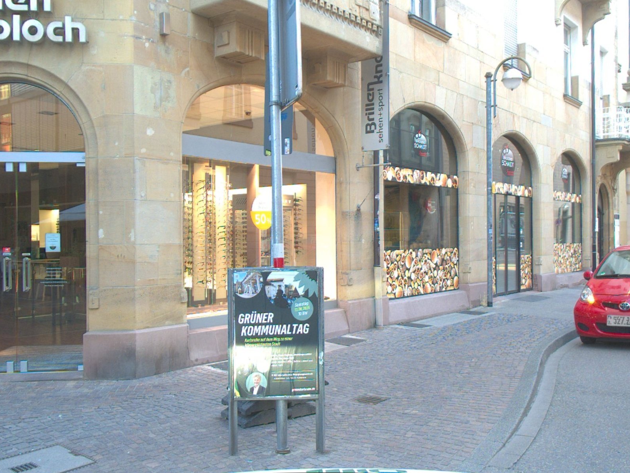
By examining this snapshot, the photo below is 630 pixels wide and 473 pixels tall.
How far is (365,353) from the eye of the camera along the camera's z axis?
8.03 m

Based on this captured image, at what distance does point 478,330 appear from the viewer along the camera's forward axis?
989 centimetres

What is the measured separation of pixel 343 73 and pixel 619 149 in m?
13.7

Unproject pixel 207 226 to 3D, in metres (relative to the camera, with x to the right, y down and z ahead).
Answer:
(-1.41, -0.13, 8.33)

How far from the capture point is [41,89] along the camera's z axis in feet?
23.3

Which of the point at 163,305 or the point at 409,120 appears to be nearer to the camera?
the point at 163,305

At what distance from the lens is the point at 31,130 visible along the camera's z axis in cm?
1018

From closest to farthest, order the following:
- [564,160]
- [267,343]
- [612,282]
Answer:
[267,343] < [612,282] < [564,160]

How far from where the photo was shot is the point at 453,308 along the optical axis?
1227cm

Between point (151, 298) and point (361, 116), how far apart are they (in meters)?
4.62

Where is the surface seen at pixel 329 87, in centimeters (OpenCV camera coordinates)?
(21, -208, 929)

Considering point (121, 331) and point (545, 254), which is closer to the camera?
point (121, 331)

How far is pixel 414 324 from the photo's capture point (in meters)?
10.6

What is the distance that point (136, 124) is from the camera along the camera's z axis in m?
6.71

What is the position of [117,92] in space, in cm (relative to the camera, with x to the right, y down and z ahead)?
(-208, -145, 671)

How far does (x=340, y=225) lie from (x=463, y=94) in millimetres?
4688

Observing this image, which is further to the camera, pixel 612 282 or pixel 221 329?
pixel 612 282

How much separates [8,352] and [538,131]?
12.9 m

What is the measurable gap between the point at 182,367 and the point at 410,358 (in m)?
2.73

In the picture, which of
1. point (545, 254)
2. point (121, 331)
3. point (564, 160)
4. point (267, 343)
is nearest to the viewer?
point (267, 343)

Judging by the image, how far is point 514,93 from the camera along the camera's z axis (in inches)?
579

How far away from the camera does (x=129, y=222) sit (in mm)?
6734

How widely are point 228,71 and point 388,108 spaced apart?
362 cm
